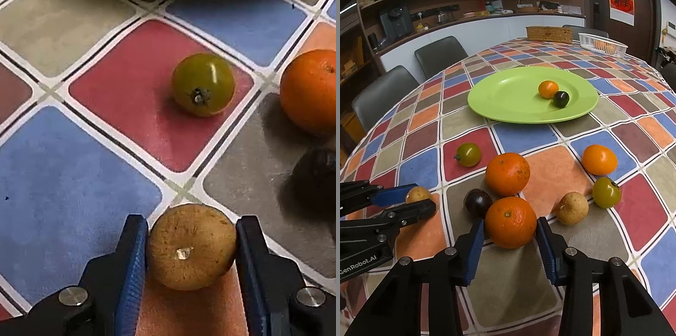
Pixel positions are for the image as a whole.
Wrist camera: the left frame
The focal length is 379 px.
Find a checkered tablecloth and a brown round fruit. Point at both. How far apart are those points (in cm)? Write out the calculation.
Checkered tablecloth: at (49, 205), depth ≈ 13.7 cm
Brown round fruit: at (191, 246), depth ≈ 10.2 cm
Offset across the image ≈ 5.5 cm
Depth offset = 13.7 - 10.2 = 3.5 cm
Distance = √(offset across the image² + depth offset²) = √(5.5² + 3.5²) = 6.5 cm
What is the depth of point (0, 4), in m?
0.196
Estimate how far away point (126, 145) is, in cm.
15.6
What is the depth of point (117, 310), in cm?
7.4
